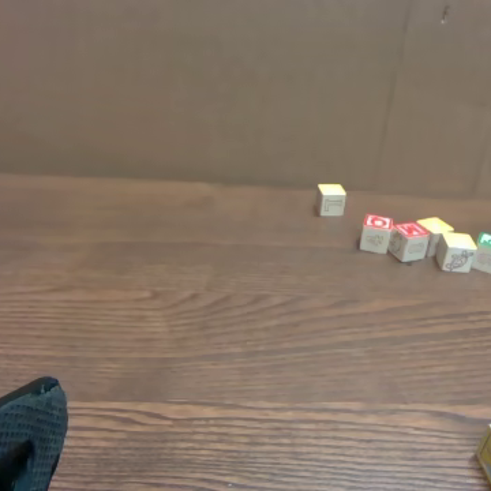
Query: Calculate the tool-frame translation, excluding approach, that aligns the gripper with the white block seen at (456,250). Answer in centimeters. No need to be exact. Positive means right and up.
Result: (16, -13)
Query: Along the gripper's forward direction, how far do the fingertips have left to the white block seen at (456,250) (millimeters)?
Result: 328
